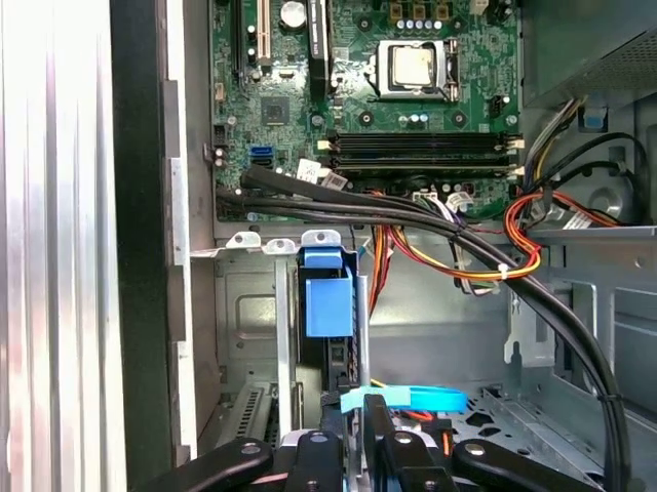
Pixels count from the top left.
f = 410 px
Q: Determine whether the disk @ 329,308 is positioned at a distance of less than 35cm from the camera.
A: Yes
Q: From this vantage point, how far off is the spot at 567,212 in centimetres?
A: 30.9cm
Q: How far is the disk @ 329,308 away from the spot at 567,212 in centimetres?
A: 22.9cm
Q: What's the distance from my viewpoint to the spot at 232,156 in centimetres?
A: 31.6cm
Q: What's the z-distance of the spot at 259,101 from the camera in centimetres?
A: 31.7cm
